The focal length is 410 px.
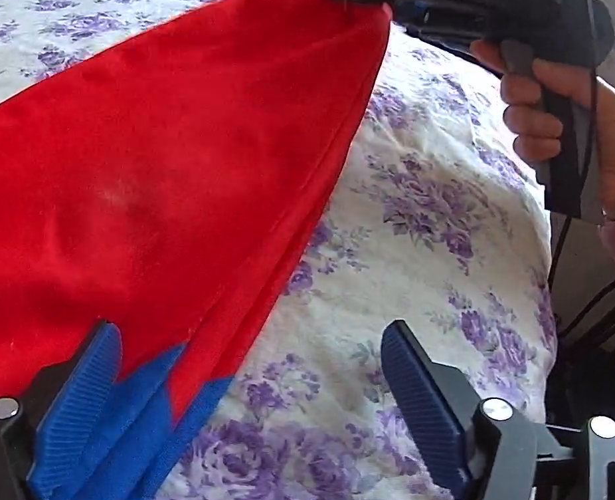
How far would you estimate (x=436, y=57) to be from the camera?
384 mm

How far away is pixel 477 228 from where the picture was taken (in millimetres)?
202

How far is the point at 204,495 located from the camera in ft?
0.301

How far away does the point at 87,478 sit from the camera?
0.078m

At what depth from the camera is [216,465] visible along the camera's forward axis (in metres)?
0.098

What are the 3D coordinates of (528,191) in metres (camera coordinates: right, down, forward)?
(0.159, -0.038, 0.259)

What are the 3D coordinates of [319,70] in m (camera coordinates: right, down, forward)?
(0.008, -0.094, 0.201)

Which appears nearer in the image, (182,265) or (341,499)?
(341,499)

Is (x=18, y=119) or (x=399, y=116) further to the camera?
(x=399, y=116)

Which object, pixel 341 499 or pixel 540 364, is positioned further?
pixel 540 364

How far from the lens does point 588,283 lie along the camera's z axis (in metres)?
0.851

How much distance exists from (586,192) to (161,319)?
21.4 cm

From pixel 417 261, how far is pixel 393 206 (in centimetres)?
3.4

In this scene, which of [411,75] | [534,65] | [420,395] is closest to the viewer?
[420,395]

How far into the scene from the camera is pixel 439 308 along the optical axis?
0.154 metres

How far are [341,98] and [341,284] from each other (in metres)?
0.104

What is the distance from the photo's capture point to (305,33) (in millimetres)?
209

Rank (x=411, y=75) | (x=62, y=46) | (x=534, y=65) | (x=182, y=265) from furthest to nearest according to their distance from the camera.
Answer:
(x=411, y=75) > (x=62, y=46) > (x=534, y=65) > (x=182, y=265)

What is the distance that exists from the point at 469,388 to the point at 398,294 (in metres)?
0.070

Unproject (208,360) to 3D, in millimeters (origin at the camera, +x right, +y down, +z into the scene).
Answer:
(-27, 31, 110)

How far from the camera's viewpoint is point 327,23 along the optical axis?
211 millimetres

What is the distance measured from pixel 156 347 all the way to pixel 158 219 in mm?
49

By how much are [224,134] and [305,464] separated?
13.4 cm
